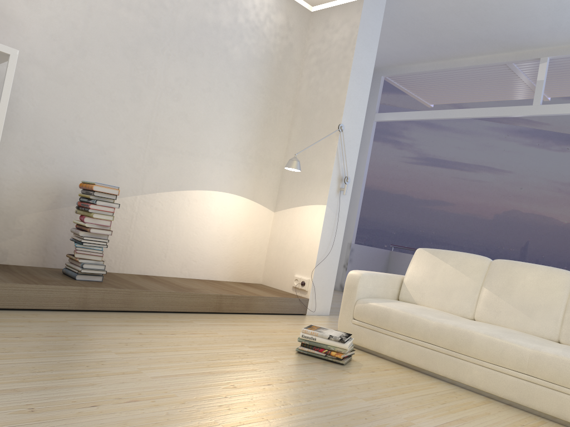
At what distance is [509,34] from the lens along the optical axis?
593 cm

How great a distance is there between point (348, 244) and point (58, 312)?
5261 millimetres

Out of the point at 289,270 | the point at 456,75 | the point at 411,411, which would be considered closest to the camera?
the point at 411,411

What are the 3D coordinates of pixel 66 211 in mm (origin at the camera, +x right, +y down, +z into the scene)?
(-1678, -15, 3790)

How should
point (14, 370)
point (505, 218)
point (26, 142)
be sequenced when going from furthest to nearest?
1. point (505, 218)
2. point (26, 142)
3. point (14, 370)

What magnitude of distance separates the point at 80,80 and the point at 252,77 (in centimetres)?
173

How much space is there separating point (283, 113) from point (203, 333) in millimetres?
2785

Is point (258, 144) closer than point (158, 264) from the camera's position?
No

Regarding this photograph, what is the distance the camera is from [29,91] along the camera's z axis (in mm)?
3523

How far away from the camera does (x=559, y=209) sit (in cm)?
1074

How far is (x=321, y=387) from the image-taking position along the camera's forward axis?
2558 millimetres

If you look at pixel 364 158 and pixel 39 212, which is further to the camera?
pixel 364 158

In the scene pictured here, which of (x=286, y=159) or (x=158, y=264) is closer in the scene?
(x=158, y=264)

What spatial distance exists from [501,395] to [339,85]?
3.20 metres

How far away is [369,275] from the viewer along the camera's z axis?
3811mm

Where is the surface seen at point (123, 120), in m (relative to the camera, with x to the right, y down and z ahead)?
(-1.32, -0.76, 4.03)

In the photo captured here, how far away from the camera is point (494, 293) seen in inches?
141

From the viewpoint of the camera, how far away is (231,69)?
4732 millimetres

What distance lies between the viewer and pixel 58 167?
3.71 metres

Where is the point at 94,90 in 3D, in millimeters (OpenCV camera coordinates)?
(-1481, -956, 3845)

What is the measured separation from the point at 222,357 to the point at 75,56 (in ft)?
8.28

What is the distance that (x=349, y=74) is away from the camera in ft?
16.0

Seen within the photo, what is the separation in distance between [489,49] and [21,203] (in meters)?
5.76
